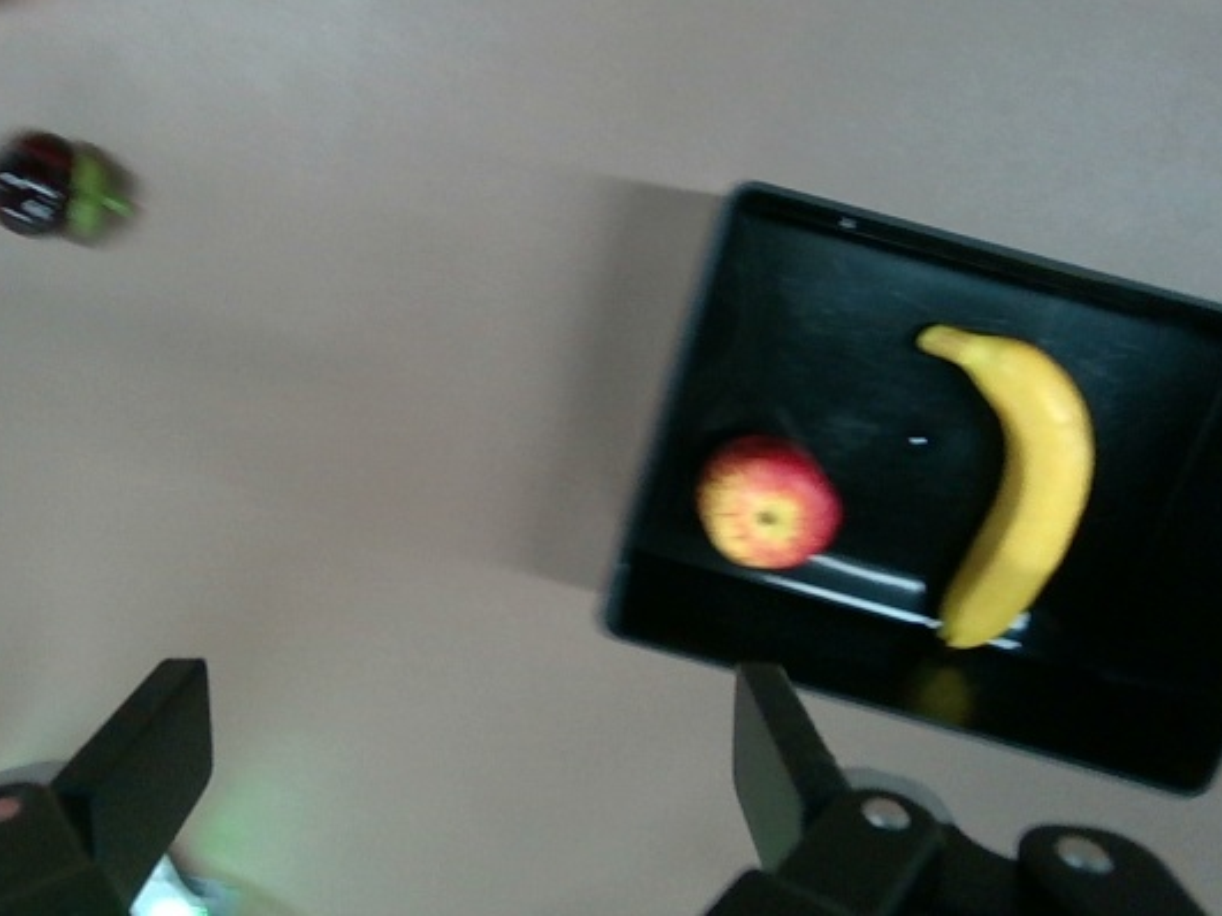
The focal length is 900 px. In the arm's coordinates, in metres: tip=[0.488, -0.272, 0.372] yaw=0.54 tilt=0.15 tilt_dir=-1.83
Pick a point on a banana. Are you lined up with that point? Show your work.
Banana: at (1022, 537)
Spot straight below the gripper: (577, 356)
Offset right in the image ~ 0.248 m
Offset up in the image ~ -0.096 m
Image right, in the arm's axes = (cos(yaw), sin(yaw)) = (cos(0.54), sin(0.54)) = (0.858, 0.514)
Image up, in the arm's axes = (-sin(yaw), cos(yaw)) = (-0.514, 0.858)
Move = offset right * image right + offset up * image up = 0.248 * (0.858, 0.514) + (-0.096) * (-0.514, 0.858) = (0.262, 0.045) m
Target = tip + move = (0.488, -0.272) + (0.262, 0.045) = (0.750, -0.227) m
Length of the move = sqrt(0.262**2 + 0.045**2) = 0.266 m
Lined up (within 0.02 m)? 0.266 >= 0.02, so no
